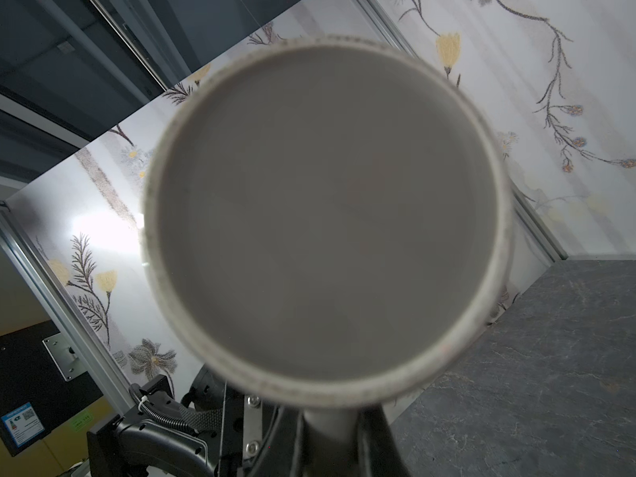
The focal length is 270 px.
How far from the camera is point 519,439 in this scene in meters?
0.398

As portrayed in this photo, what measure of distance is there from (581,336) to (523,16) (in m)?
0.549

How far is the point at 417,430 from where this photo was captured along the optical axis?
1.806 feet

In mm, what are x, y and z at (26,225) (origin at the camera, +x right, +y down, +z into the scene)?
(-677, -29, 665)

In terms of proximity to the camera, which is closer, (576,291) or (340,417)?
(340,417)

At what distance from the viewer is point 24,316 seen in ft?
2.267

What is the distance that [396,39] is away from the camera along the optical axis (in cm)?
70.4

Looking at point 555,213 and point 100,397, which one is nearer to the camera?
point 555,213

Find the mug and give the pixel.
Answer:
(324, 223)

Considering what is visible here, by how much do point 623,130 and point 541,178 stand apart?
7.18 inches

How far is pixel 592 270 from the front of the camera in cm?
55.2

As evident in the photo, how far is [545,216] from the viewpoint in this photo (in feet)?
2.179

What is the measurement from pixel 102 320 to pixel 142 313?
0.292ft

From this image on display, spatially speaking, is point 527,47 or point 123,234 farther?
point 123,234

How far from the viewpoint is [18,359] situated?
2.134ft

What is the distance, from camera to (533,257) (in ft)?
2.302

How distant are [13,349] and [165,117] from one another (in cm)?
60.0

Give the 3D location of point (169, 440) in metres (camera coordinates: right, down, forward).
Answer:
(-0.153, 0.196, 0.295)
